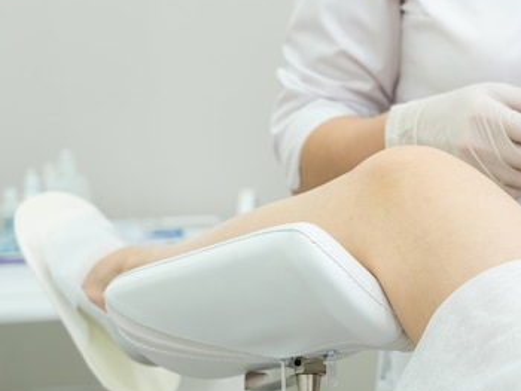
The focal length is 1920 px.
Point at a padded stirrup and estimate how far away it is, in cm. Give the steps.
Location: (253, 304)
Edges: (107, 309), (387, 301)
Size in pixels = sqrt((387 - 107)**2 + (309 - 301)**2) = 280 px
True size ~ 25.5 cm
Distance from the camera = focal length * true size / size in pixels = 1920 * 25.5 / 280 = 174.9 cm
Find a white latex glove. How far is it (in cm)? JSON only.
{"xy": [490, 133], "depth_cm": 200.6}
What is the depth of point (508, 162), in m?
2.022
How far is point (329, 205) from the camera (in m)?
1.822
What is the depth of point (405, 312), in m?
1.726
